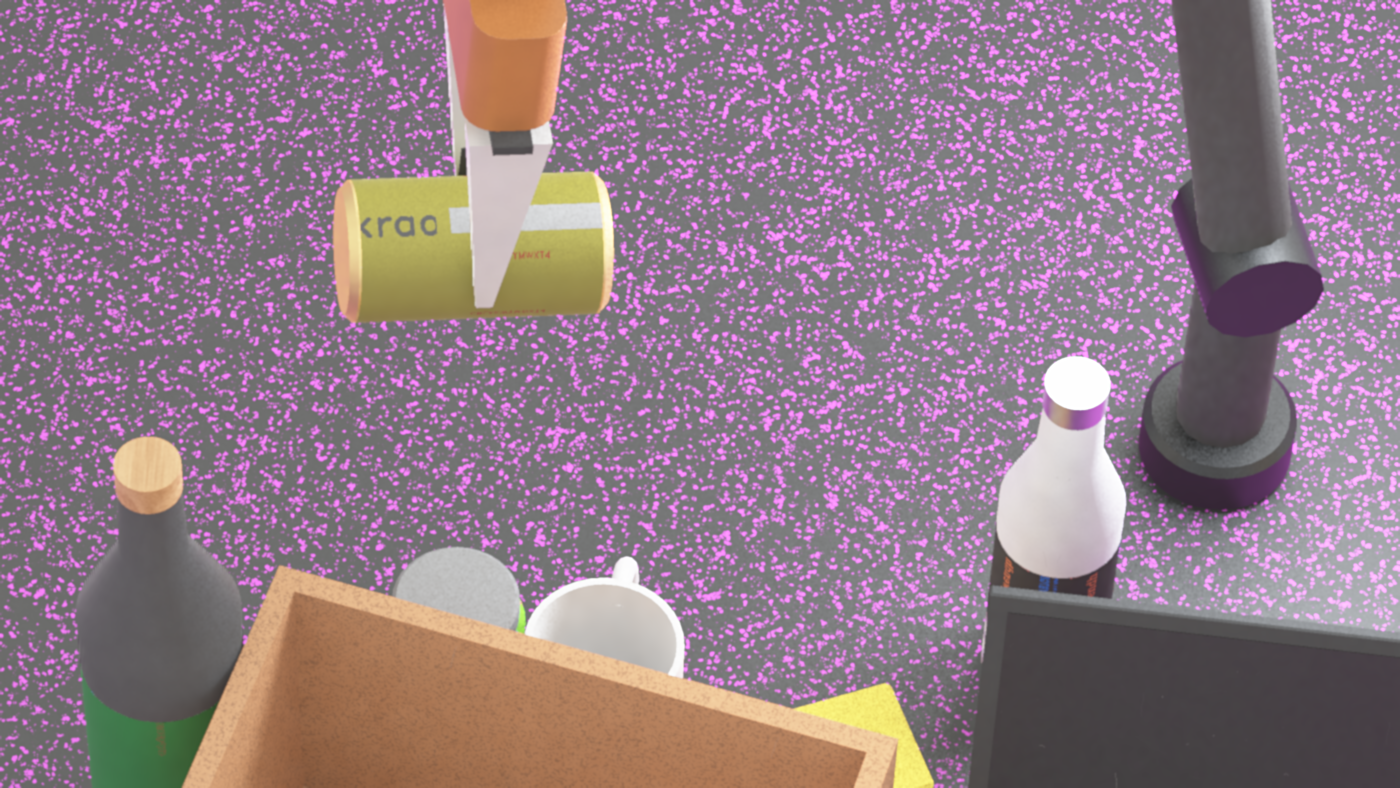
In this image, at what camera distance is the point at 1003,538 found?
2951 millimetres

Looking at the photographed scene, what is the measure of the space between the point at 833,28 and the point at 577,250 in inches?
19.36

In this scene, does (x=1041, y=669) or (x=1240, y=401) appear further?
(x=1240, y=401)

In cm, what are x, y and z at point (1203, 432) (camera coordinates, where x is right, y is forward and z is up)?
(25.1, 308.7, -1.9)

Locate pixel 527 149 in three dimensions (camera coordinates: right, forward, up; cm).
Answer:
(-7.6, 272.7, 10.8)

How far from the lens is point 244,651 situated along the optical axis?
284.3 centimetres

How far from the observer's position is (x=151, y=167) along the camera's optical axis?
322.5 cm

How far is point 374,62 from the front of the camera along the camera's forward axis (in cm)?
327.0

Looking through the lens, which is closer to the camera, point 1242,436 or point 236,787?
point 236,787

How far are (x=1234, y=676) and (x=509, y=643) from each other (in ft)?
1.095

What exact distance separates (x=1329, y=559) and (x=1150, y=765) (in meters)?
0.264

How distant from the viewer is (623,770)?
2.897m

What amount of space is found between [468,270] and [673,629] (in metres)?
0.222

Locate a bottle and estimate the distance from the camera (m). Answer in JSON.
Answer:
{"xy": [153, 631], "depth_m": 2.801}

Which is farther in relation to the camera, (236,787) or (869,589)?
(869,589)

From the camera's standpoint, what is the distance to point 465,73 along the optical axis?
8.913ft

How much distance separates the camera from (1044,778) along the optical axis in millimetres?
2883

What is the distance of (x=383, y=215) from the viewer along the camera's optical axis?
2.823 meters
